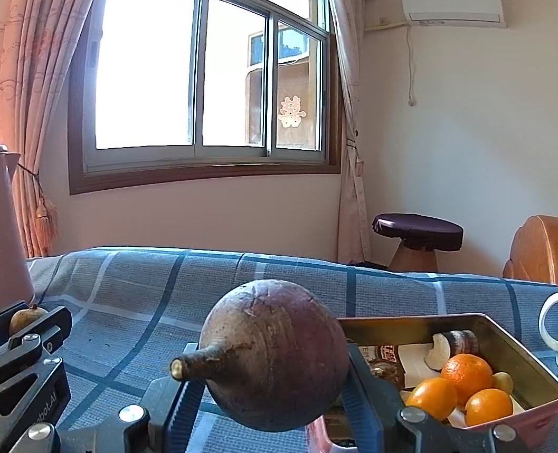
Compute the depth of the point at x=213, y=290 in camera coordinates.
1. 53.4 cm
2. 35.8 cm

2

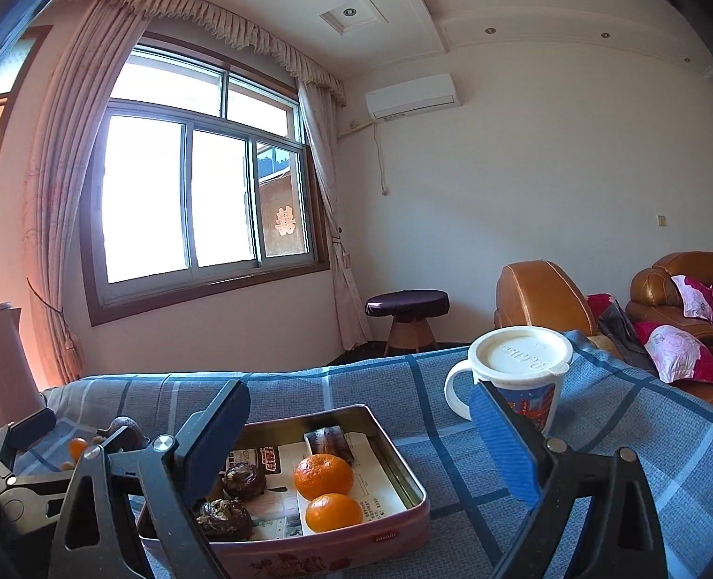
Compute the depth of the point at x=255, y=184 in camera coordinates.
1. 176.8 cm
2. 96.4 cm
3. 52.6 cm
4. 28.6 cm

1

